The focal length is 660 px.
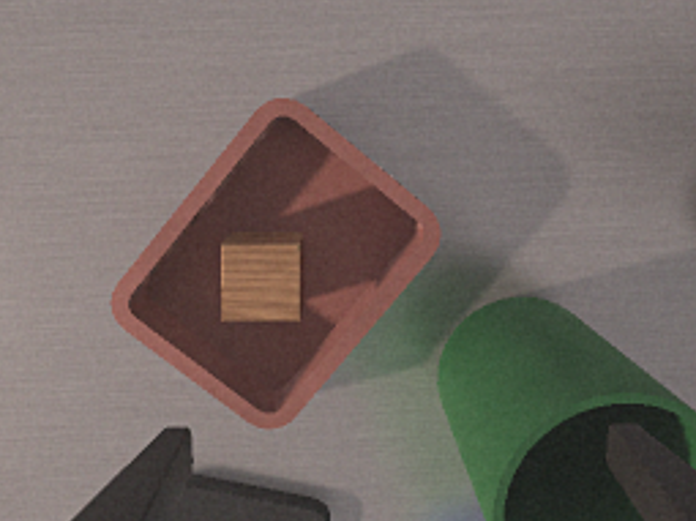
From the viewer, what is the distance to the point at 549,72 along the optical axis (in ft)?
0.880

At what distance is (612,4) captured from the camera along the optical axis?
0.863ft

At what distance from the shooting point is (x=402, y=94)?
269 millimetres

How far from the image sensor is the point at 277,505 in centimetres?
29.7

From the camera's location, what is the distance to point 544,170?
10.89 inches

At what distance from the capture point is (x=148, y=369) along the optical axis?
292 millimetres
